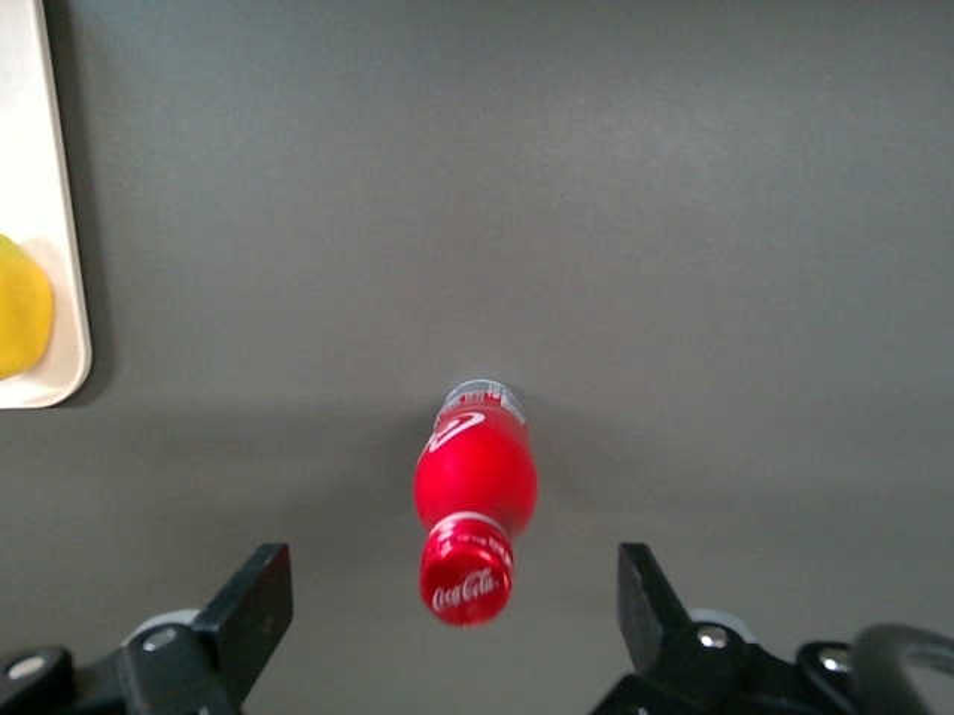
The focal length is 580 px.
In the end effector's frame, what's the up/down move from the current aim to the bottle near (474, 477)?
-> Up 5 millimeters
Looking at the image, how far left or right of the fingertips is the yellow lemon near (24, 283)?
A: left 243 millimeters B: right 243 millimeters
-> A
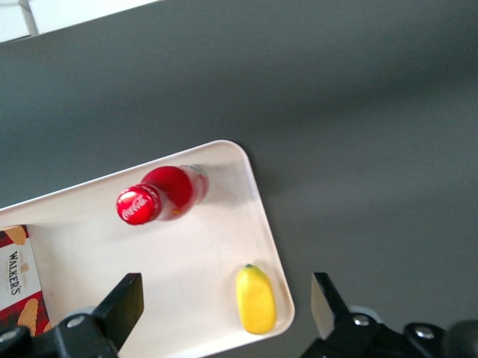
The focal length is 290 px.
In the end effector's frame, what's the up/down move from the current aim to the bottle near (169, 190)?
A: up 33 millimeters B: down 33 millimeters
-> A
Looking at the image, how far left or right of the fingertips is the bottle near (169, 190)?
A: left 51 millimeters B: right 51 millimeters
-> A
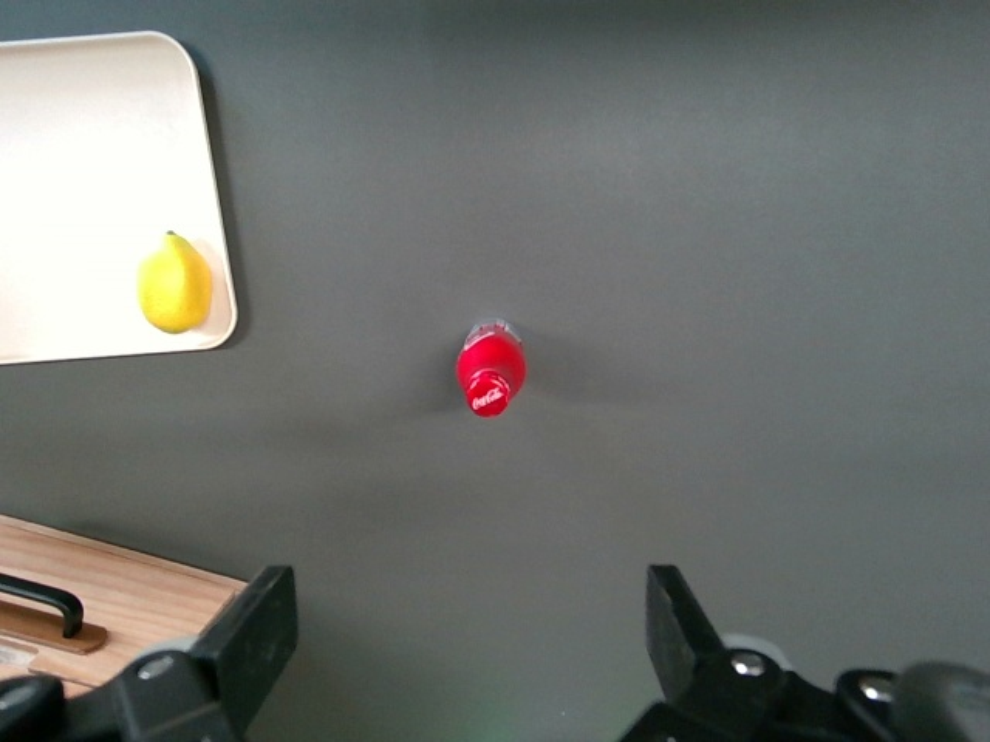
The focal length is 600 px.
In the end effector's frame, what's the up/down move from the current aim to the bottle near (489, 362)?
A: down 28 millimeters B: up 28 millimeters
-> B
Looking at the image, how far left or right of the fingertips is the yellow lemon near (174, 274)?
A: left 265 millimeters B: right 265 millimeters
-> A
